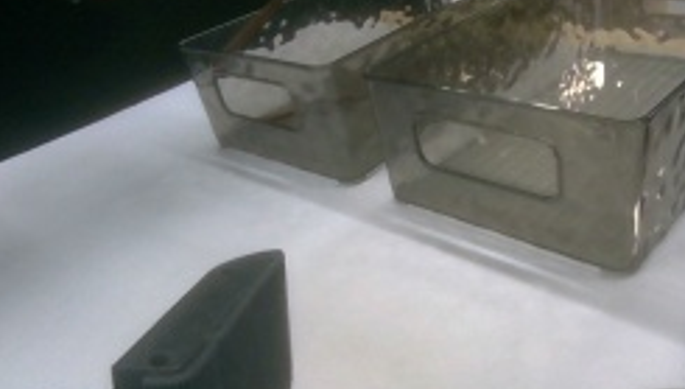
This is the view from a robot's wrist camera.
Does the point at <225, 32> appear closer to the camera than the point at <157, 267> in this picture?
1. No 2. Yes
1
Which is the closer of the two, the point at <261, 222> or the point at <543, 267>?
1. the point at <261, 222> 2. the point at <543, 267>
2
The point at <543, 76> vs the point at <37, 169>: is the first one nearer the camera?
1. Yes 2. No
1
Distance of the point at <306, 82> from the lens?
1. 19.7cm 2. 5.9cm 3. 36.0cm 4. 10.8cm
3
